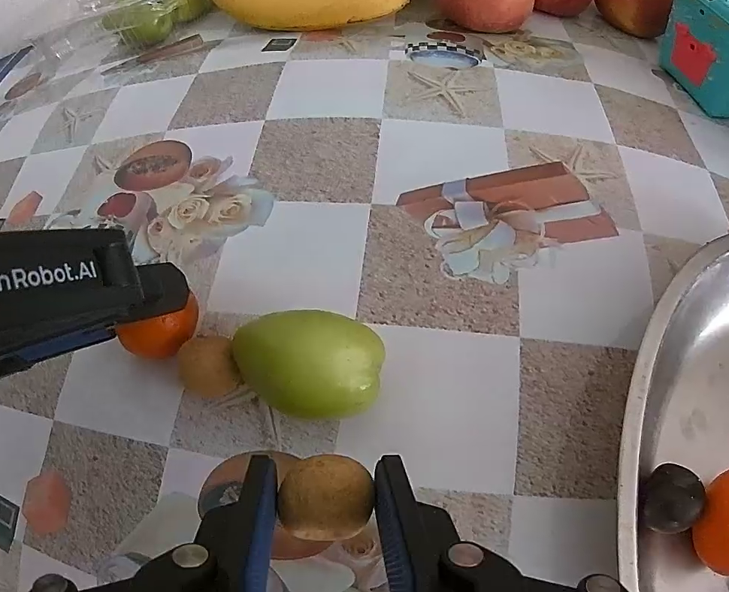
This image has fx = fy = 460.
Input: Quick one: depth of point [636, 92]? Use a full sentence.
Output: In camera coordinates, point [636, 92] has a depth of 0.252 metres.
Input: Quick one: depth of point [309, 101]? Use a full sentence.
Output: In camera coordinates, point [309, 101] has a depth of 0.255 metres.
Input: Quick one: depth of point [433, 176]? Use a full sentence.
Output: In camera coordinates, point [433, 176] has a depth of 0.219 metres.
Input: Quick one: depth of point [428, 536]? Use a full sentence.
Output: In camera coordinates, point [428, 536] has a depth of 0.083 metres.
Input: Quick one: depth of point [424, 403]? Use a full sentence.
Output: In camera coordinates, point [424, 403] has a depth of 0.166 metres.
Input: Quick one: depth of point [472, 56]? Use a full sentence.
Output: In camera coordinates, point [472, 56] has a depth of 0.269 metres.
